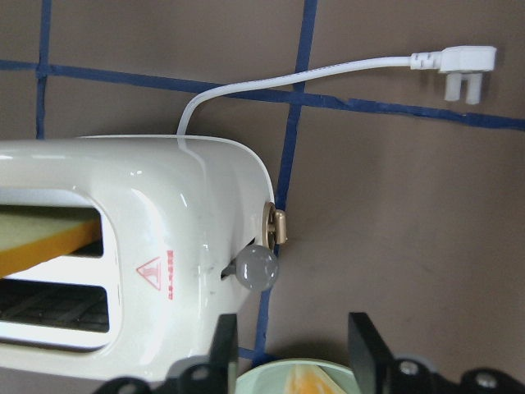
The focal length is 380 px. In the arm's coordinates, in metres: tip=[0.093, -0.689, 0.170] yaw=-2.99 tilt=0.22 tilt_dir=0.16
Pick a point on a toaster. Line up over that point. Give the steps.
Toaster: at (164, 197)
Going straight down, the gripper lands at: (323, 245)
Offset right in the picture ≈ -0.062 m
Offset up in the picture ≈ 0.057 m
Picture right, in the arm's axes = (cos(yaw), sin(yaw)) = (cos(-2.99), sin(-2.99)) = (-0.989, -0.151)
Picture up, in the arm's axes = (-sin(yaw), cos(yaw)) = (0.151, -0.989)
Move = offset right * picture right + offset up * picture up = -0.062 * (-0.989, -0.151) + 0.057 * (0.151, -0.989) = (0.070, -0.047) m
New position = tip + move = (0.093, -0.689) + (0.070, -0.047) = (0.163, -0.736) m
Distance to move = sqrt(0.070^2 + (-0.047)^2) = 0.084 m
Already lined up (within 0.02 m)? 0.084 >= 0.02, so no
